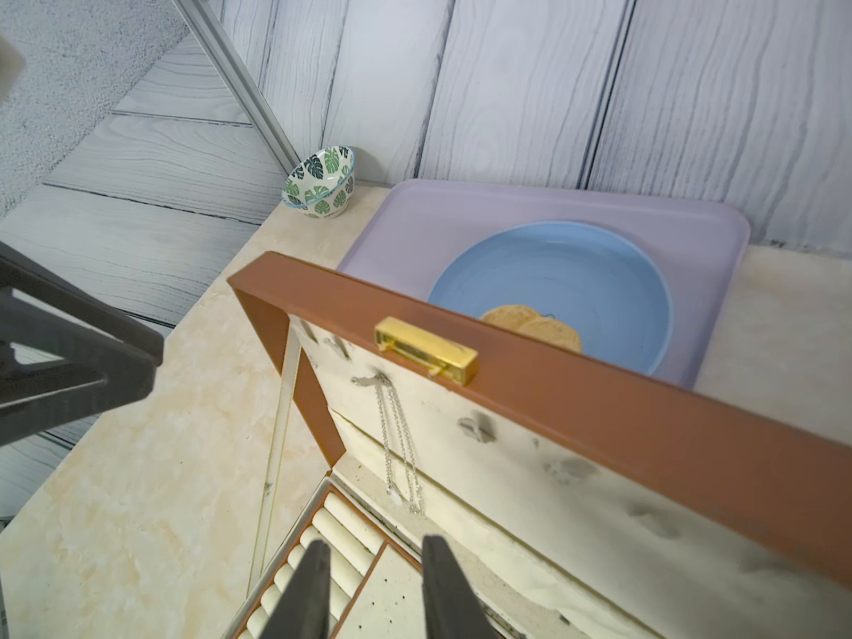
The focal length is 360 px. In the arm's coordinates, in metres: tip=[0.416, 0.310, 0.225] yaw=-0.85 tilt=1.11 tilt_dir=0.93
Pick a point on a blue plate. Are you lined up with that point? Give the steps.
Blue plate: pixel (568, 269)
Spot straight below the gripper: (487, 585)
Gap right in the picture ≈ 0.115 m
Gap up in the picture ≈ 0.232 m
Picture right, in the arm's axes = (cos(yaw), sin(yaw)) = (cos(-0.85), sin(-0.85)) = (0.660, -0.751)
Picture up, in the arm's axes = (-sin(yaw), cos(yaw)) = (0.751, 0.660)
Move = gap right × picture right + gap up × picture up = 0.115 × (0.660, -0.751) + 0.232 × (0.751, 0.660) = (0.250, 0.067) m
Target = tip + move = (0.416, 0.310) + (0.250, 0.067) = (0.666, 0.377) m
Length of the move = √(0.250² + 0.067²) = 0.259 m
Lined up (within 0.02 m)? 0.259 ≥ 0.02, so no
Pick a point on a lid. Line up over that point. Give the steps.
Lid: pixel (714, 515)
Spot straight below the gripper: (487, 585)
Gap right in the picture ≈ 0.073 m
Gap up in the picture ≈ 0.003 m
Picture right, in the arm's axes = (cos(yaw), sin(yaw)) = (cos(-0.85), sin(-0.85)) = (0.660, -0.751)
Picture up, in the arm's axes = (-sin(yaw), cos(yaw)) = (0.751, 0.660)
Move = gap right × picture right + gap up × picture up = 0.073 × (0.660, -0.751) + 0.003 × (0.751, 0.660) = (0.050, -0.053) m
Target = tip + move = (0.416, 0.310) + (0.050, -0.053) = (0.466, 0.257) m
Length of the move = √(0.050² + (-0.053)²) = 0.073 m
Lined up to begin with (within 0.02 m)? 0.073 ≥ 0.02, so no
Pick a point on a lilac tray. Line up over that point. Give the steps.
Lilac tray: pixel (433, 218)
Spot straight below the gripper: (487, 585)
Gap right in the picture ≈ -0.005 m
Gap up in the picture ≈ 0.364 m
Picture right, in the arm's axes = (cos(yaw), sin(yaw)) = (cos(-0.85), sin(-0.85)) = (0.660, -0.751)
Picture up, in the arm's axes = (-sin(yaw), cos(yaw)) = (0.751, 0.660)
Move = gap right × picture right + gap up × picture up = -0.005 × (0.660, -0.751) + 0.364 × (0.751, 0.660) = (0.270, 0.244) m
Target = tip + move = (0.416, 0.310) + (0.270, 0.244) = (0.686, 0.554) m
Length of the move = √(0.270² + 0.244²) = 0.364 m
Lined up to begin with (within 0.02 m)? 0.364 ≥ 0.02, so no
